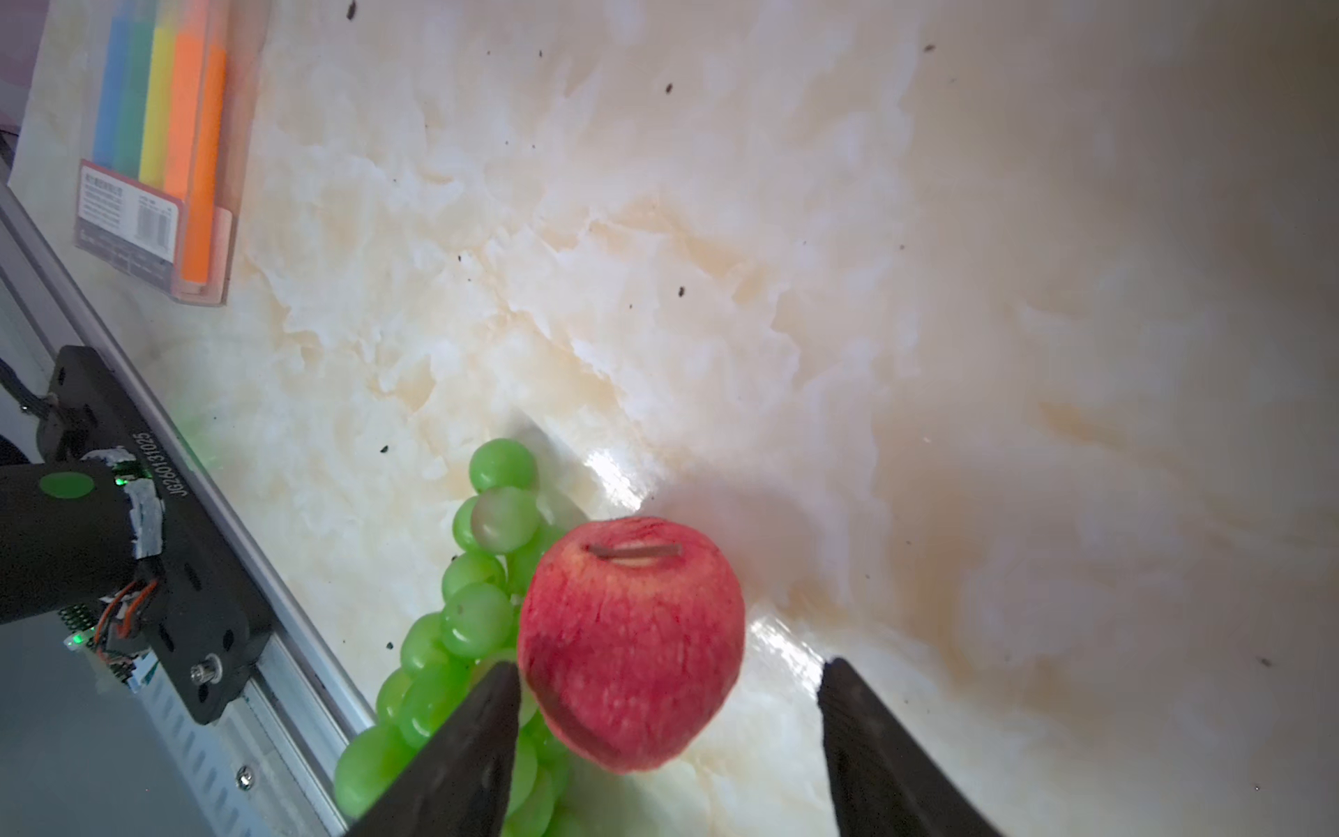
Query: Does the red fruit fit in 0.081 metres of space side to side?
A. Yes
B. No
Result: A
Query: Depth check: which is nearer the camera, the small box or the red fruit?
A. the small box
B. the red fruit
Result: B
